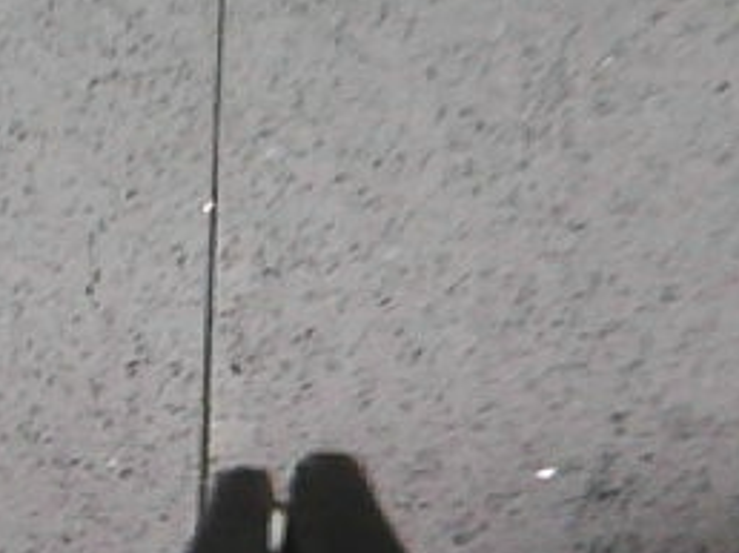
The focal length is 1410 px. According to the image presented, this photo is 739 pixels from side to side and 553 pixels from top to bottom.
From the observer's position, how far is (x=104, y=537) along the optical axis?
12.03 inches

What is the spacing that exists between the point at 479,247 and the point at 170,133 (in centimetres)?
8.2

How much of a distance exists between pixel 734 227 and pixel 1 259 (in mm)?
170

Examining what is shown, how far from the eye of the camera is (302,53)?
35.0 cm

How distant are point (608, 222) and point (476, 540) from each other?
79mm

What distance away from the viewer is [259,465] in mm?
309

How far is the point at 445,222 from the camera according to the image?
328 millimetres

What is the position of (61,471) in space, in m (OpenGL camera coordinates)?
(-0.068, -0.043, -0.312)

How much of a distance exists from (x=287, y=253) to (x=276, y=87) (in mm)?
46

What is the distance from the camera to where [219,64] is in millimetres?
352

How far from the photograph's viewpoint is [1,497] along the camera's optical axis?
0.311m

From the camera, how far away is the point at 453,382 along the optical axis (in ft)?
1.027

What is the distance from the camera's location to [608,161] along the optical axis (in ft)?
1.086

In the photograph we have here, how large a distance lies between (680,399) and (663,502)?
0.074 ft

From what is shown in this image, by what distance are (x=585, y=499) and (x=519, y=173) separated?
3.05 inches

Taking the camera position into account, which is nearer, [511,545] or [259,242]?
[511,545]

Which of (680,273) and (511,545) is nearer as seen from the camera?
(511,545)

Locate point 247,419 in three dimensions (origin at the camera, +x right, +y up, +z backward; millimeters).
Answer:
(-27, -32, -314)

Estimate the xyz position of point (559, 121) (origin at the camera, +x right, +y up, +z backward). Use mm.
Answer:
(45, 37, -336)

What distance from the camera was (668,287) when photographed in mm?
318
